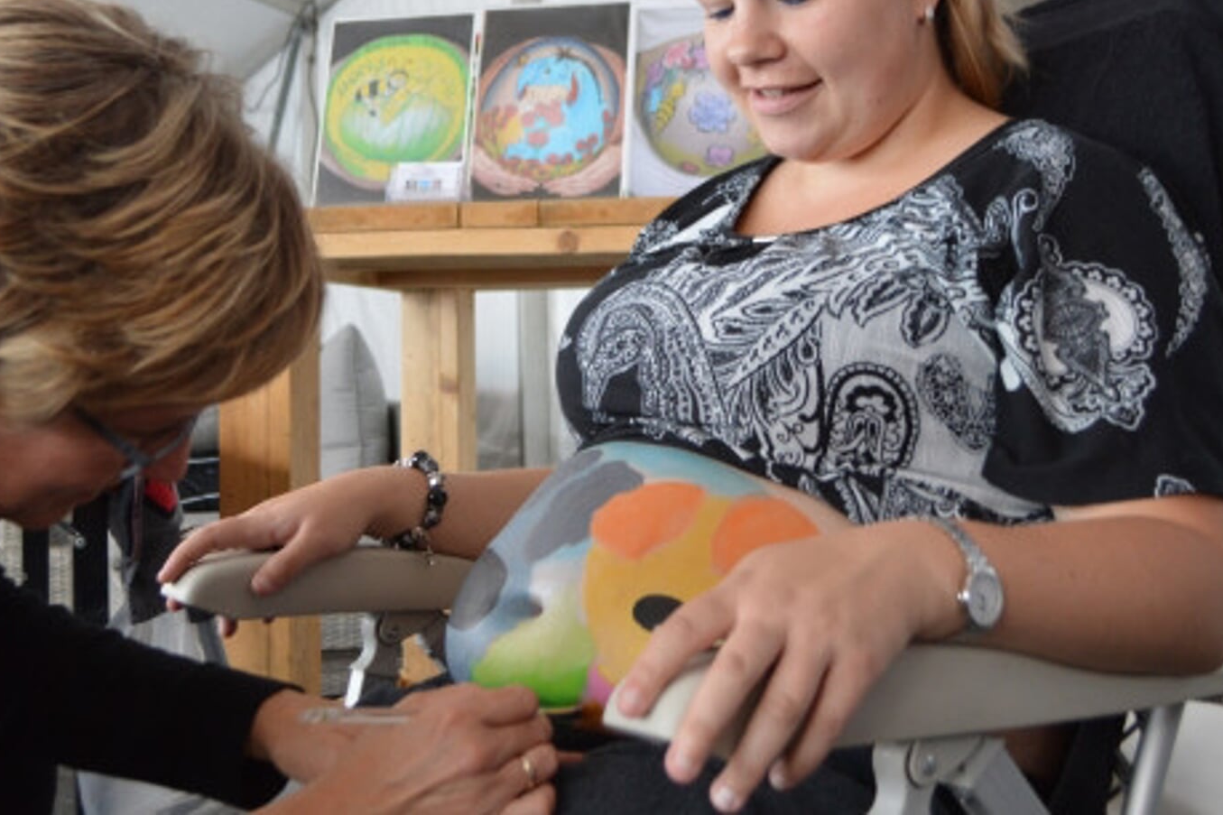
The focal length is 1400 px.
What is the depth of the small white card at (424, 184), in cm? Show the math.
Opposite edges: (386, 184), (463, 183)
Actual size ≈ 11.2 cm
Size in the image = √((463 − 386)² + (184 − 183)²) = 77 px
Depth = focal length × actual size ÷ size in the image = 1400 × 11.2 ÷ 77 = 203.6 cm
